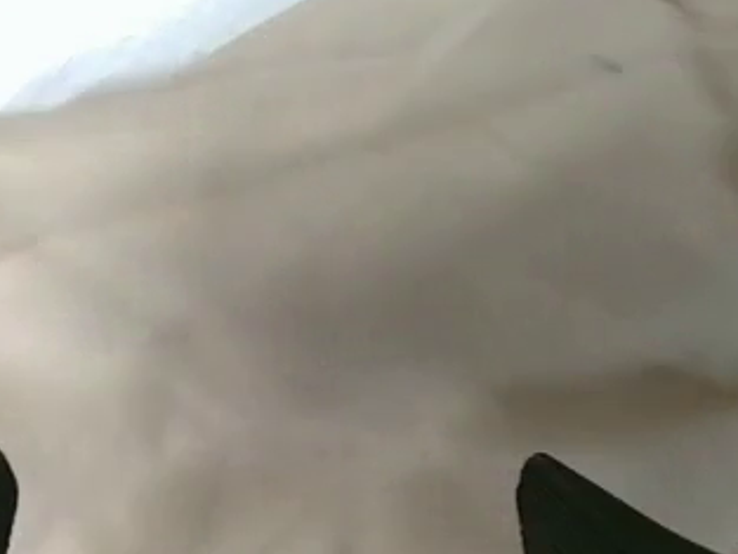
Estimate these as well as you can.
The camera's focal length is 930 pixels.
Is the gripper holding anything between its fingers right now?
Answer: Nothing visible between its fingertips.
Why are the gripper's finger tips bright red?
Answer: They're black, not red.
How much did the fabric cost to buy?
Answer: I can't tell its price from a photo.
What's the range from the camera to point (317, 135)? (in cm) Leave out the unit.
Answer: 18.0
